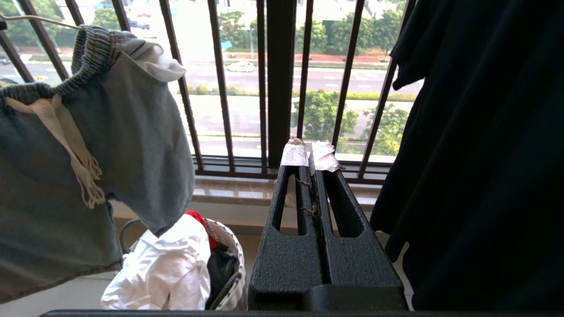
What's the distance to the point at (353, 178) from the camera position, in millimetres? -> 1183
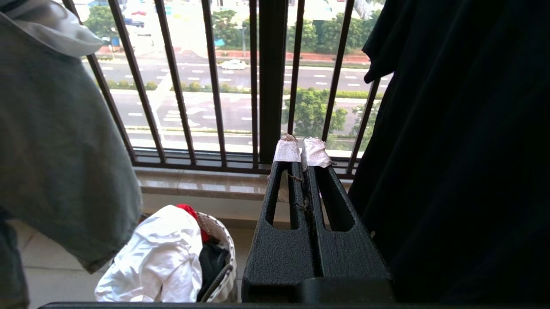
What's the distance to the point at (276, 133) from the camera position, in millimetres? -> 1132
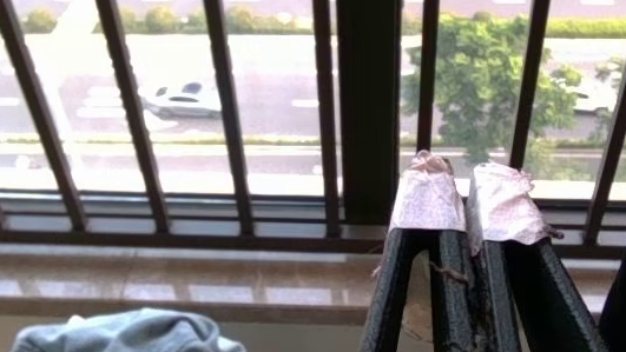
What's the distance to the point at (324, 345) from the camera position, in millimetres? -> 1284
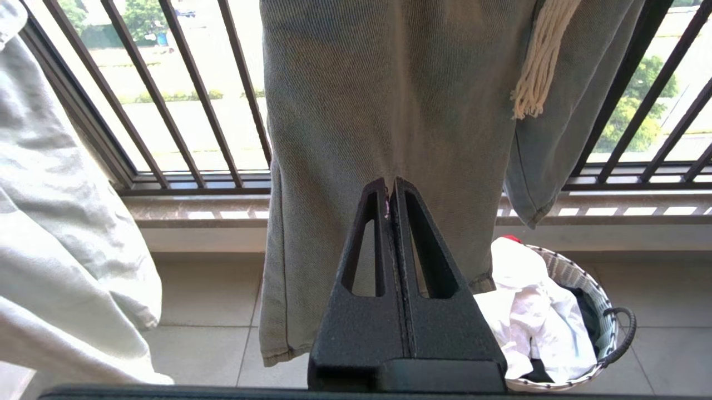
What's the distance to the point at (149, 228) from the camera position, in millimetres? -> 1297
